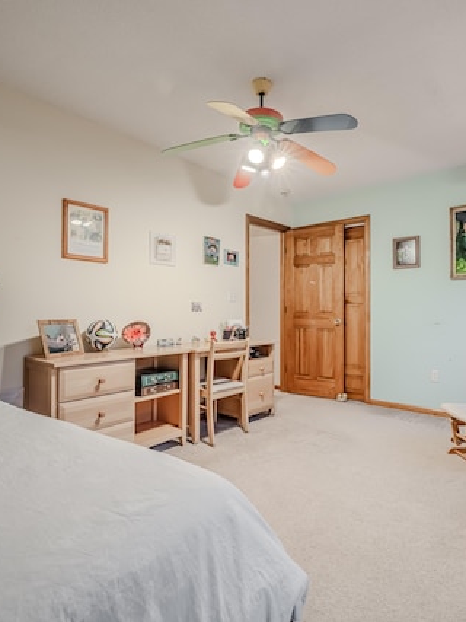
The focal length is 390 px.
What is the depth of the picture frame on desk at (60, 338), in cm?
268.3
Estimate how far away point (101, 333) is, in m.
2.828
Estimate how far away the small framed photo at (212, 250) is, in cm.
392.4
